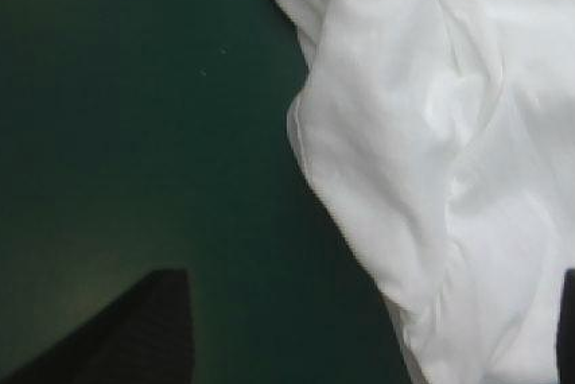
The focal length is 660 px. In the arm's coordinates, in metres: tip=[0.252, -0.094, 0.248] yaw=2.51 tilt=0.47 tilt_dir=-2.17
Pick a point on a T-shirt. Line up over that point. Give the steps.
T-shirt: pixel (556, 39)
Where the gripper would land: (383, 261)
Offset right in the image ≈ 0.083 m
Offset up in the image ≈ 0.095 m
Image right, in the arm's axes = (cos(yaw), sin(yaw)) = (cos(2.51), sin(2.51)) = (-0.807, 0.590)
Image up, in the arm's axes = (-sin(yaw), cos(yaw)) = (-0.590, -0.807)
Move = offset right * image right + offset up * image up = 0.083 * (-0.807, 0.590) + 0.095 * (-0.590, -0.807) = (-0.123, -0.028) m
Goal = tip + move = (0.252, -0.094) + (-0.123, -0.028) = (0.129, -0.122) m
Length of the move = sqrt((-0.123)^2 + (-0.028)^2) = 0.126 m
Lined up before the move (within 0.02 m)? 0.126 >= 0.02, so no
